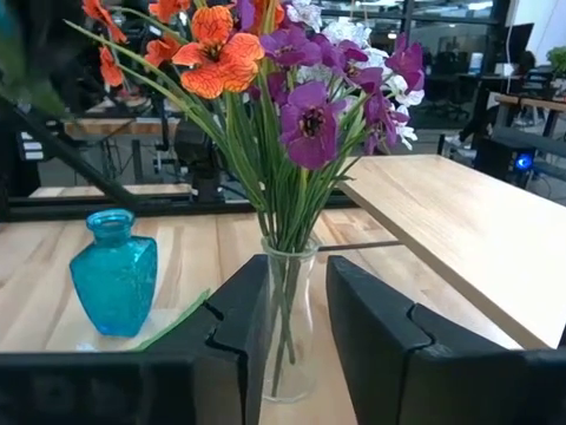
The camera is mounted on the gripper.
**Question:** Identify the one closer to the camera: the spot at pixel <294, 131> or the spot at pixel <445, 242>.
[A] the spot at pixel <445, 242>
[B] the spot at pixel <294, 131>
**Answer:** [B]

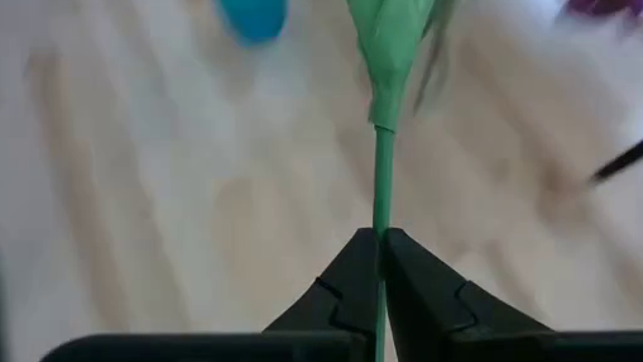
**Question:** Identify the one closer to the camera: the spot at pixel <296, 248> or the spot at pixel <407, 342>.
[A] the spot at pixel <296, 248>
[B] the spot at pixel <407, 342>
**Answer:** [B]

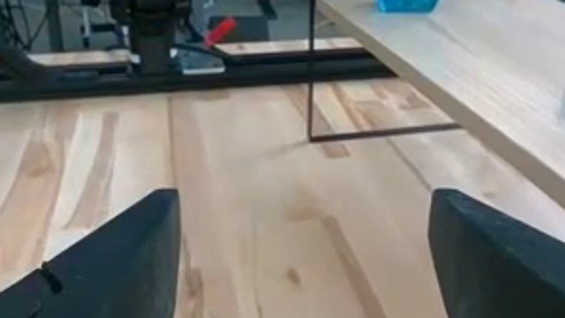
**Question:** Identify the one closer to the camera: the spot at pixel <518, 59> or the spot at pixel <70, 209>.
[A] the spot at pixel <70, 209>
[B] the spot at pixel <518, 59>
**Answer:** [B]

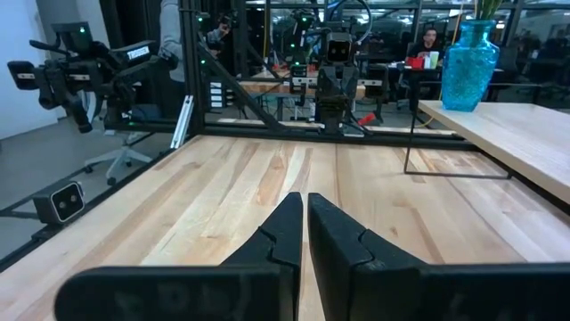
**Question:** Identify the one closer to the camera: the spot at pixel <164, 140> or the spot at pixel <383, 172>.
[A] the spot at pixel <383, 172>
[B] the spot at pixel <164, 140>
**Answer:** [A]

